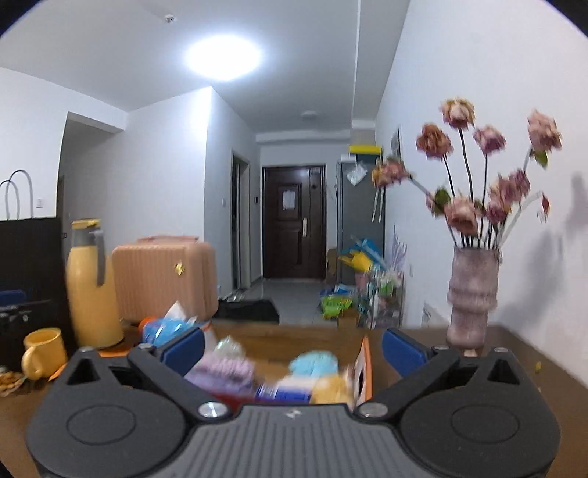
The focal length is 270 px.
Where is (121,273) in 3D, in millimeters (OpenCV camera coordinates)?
(-498, 23, 671)

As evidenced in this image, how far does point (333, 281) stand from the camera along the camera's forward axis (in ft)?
14.715

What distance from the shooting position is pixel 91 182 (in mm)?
3043

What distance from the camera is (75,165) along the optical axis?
10.029 ft

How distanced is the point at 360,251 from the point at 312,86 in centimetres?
208.6

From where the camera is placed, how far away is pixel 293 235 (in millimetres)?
4985

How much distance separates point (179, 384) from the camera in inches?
2.61

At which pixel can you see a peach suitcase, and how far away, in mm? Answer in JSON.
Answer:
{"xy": [164, 281], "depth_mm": 658}

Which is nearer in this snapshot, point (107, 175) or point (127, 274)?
point (127, 274)

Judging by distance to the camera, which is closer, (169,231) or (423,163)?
(423,163)

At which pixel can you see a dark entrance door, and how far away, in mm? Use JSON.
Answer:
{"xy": [292, 221], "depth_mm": 4955}

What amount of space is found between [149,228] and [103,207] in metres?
0.970

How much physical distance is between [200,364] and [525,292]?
2.723 ft

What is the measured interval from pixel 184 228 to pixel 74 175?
8.022 ft

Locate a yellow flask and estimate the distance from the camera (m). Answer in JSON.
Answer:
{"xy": [92, 291], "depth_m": 0.510}

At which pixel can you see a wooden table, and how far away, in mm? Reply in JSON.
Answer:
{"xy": [522, 353], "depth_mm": 464}

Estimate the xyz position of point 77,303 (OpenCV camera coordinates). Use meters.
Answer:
(-0.521, 0.090, 0.497)

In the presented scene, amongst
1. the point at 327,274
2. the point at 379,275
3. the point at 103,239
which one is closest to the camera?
the point at 103,239

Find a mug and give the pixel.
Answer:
[40, 351]

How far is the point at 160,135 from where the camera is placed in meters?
2.816

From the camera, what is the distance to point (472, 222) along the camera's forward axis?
0.409 metres

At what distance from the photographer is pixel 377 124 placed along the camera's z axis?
3126mm
